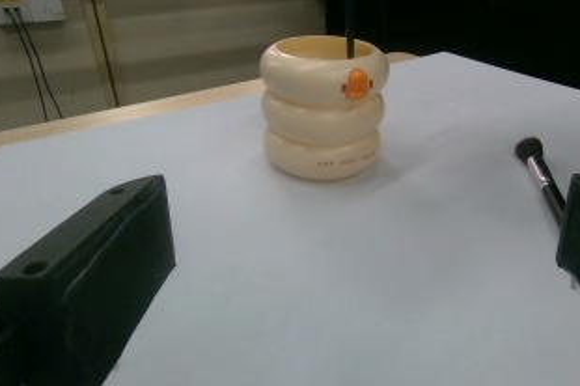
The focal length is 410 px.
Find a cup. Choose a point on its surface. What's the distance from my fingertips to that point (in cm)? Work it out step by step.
Where the fingertips would meet: pixel (357, 189), depth ≈ 11.4 cm
Cup: pixel (323, 105), depth ≈ 29.5 cm
Ahead = object depth - fingertip depth = 29.5 - 11.4 = 18.1 cm
Right of the fingertips ≈ -0.9 cm
Down from the fingertips ≈ -4.9 cm
Total distance = √(ahead² + right² + down²) = √(18.1² + (-0.9)² + (-4.9)²) = 18.8 cm
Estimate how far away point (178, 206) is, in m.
0.297
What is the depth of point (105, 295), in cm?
6.6
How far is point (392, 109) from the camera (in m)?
0.472
